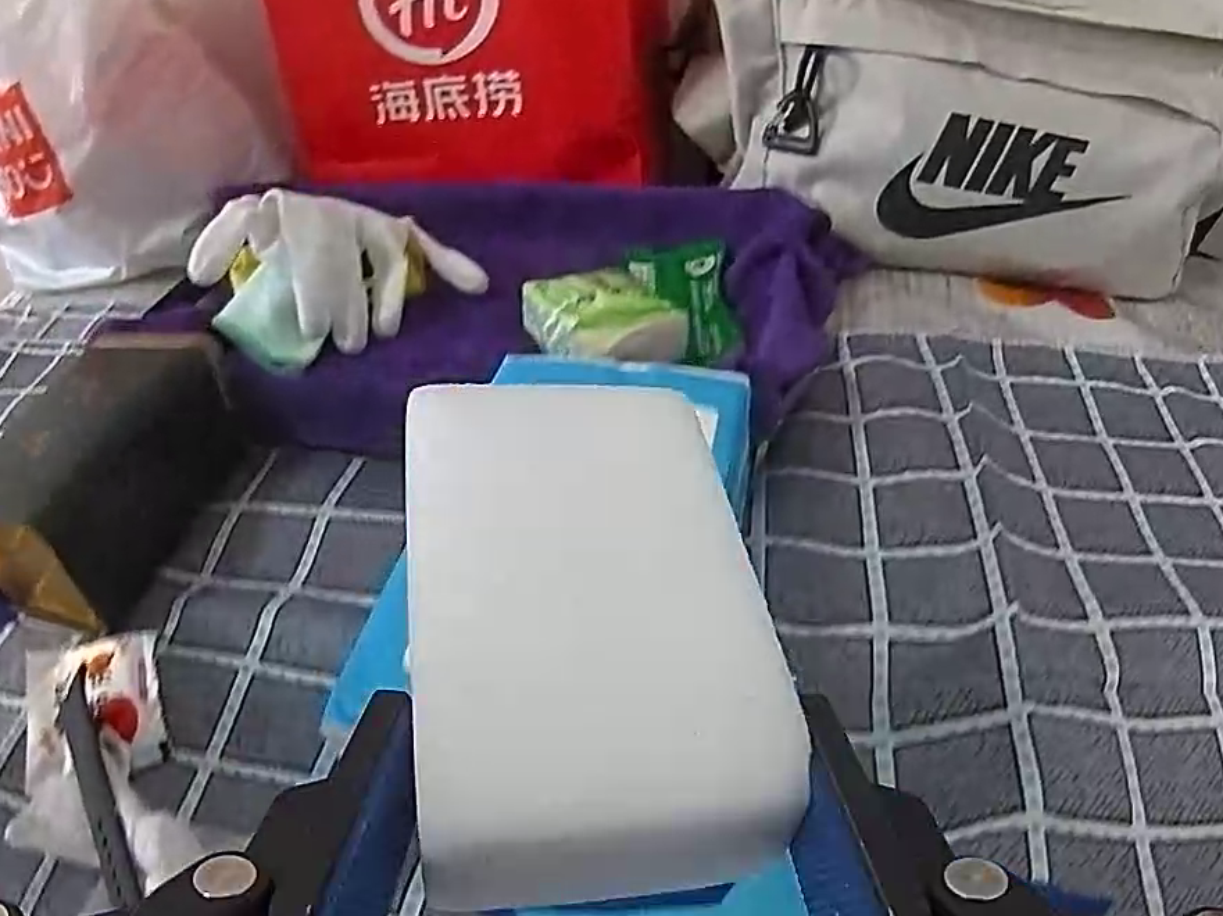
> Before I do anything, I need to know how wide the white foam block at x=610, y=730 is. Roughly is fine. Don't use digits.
five centimetres
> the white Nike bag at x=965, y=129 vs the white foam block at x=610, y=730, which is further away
the white Nike bag
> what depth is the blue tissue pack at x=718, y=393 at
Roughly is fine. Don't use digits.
twenty-eight centimetres
